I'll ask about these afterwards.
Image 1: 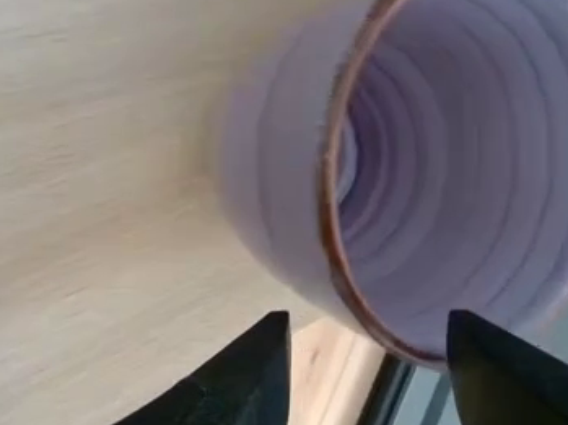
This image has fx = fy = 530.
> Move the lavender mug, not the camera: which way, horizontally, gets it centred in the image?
left
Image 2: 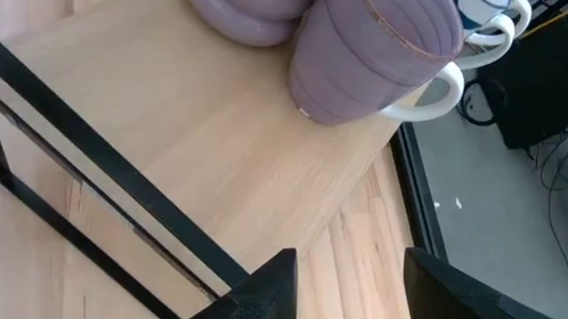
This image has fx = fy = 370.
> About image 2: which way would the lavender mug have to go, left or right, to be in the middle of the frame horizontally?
left
